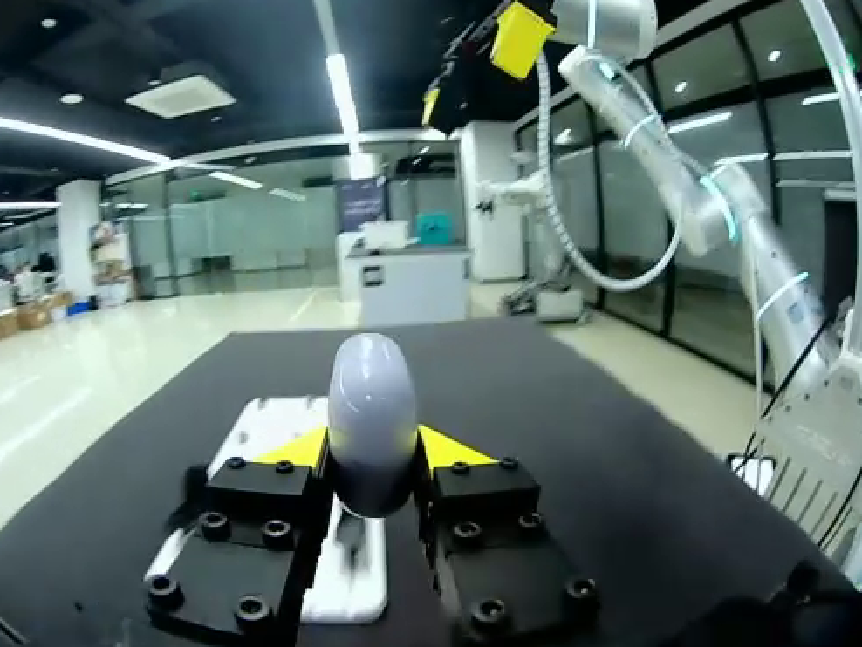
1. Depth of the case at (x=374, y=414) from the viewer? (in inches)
3.9 inches
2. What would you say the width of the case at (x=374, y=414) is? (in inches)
1.0 inches
